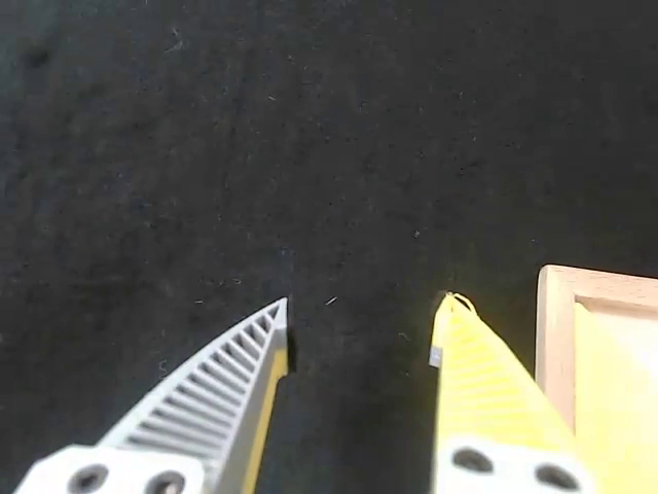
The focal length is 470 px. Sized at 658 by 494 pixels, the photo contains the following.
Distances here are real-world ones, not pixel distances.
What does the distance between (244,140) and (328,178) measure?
3.6 centimetres

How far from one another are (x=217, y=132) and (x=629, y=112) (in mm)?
161

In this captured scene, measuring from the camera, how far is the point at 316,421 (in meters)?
0.150

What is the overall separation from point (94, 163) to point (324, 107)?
0.299ft

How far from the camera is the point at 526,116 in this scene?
7.05 inches

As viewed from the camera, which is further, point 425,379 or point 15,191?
point 15,191

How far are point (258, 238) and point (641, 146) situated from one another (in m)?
0.150

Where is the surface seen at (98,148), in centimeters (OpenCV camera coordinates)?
(-8.5, -3.6, 18.2)

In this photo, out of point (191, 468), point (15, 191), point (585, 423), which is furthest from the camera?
point (15, 191)

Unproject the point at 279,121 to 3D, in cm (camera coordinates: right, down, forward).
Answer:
(-1.5, -4.6, 18.1)

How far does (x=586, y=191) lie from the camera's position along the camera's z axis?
172mm

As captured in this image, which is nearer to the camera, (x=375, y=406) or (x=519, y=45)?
(x=375, y=406)

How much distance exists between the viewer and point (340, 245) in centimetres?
16.5

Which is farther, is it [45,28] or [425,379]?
[45,28]

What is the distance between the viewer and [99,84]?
0.628 feet

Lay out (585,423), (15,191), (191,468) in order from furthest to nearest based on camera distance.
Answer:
(15,191), (585,423), (191,468)

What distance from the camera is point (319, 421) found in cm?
15.0

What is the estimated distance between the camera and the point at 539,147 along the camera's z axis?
0.576 ft

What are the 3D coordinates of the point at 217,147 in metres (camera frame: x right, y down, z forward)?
(-0.038, -0.036, 0.179)

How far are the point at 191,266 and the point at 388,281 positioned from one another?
6.9cm

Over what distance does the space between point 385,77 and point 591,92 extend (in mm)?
81

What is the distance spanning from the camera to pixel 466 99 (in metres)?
0.180

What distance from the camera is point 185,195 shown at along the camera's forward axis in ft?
0.571
